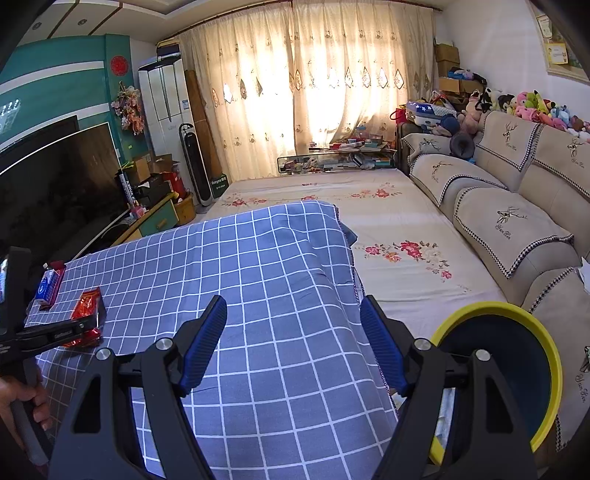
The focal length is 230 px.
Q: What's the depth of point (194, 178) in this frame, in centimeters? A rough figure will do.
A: 214 centimeters.
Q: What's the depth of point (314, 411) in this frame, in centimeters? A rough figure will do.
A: 13 centimeters.
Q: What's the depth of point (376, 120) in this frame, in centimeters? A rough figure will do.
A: 220 centimeters.
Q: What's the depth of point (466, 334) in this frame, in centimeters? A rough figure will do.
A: 21 centimeters.
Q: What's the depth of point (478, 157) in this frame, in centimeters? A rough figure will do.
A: 130 centimeters.
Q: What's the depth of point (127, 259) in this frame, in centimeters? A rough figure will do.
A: 31 centimeters.
